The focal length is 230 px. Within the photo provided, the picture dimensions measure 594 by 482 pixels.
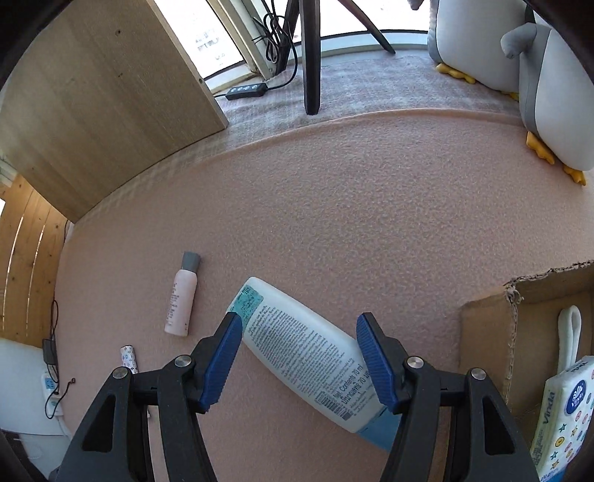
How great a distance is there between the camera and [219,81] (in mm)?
273

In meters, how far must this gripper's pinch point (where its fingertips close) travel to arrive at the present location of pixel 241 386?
0.071

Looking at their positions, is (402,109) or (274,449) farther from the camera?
(402,109)

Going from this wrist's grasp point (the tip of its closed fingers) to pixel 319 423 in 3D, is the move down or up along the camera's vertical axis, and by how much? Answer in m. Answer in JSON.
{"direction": "down", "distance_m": 0.071}

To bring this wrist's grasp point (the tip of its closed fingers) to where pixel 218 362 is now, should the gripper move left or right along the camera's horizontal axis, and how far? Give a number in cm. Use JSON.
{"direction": "left", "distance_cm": 3.2}

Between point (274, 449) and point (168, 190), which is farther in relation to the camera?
point (168, 190)

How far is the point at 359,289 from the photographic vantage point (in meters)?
0.140

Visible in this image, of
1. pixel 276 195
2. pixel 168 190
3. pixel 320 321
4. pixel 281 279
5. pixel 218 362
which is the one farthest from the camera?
pixel 168 190

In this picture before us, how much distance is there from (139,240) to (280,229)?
0.190 metres

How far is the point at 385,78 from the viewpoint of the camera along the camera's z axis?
0.633ft

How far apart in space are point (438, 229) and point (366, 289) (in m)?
0.065

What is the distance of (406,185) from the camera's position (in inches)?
5.87

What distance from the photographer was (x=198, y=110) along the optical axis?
0.689ft

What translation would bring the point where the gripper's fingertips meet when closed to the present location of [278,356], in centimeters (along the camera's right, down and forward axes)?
(-1.1, 1.4, -1.9)

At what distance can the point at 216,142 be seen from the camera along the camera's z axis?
235mm

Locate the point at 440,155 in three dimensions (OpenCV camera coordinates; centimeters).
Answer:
(11.6, -8.3, 14.7)

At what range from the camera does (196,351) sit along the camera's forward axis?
0.262 feet

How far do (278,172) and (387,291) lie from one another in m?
0.130

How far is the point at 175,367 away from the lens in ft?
0.224

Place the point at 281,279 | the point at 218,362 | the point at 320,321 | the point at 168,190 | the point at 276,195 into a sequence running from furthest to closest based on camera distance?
the point at 168,190
the point at 276,195
the point at 281,279
the point at 320,321
the point at 218,362

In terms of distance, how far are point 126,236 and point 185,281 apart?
0.553 ft

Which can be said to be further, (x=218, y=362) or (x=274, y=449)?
(x=274, y=449)

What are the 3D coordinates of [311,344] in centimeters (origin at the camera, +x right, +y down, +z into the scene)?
(0.7, 4.2, 10.5)

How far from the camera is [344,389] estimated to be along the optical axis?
0.093 meters

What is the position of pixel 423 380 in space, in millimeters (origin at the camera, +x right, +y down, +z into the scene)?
(43, 42, 62)

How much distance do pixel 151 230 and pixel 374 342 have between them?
254 mm

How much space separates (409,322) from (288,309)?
0.074 metres
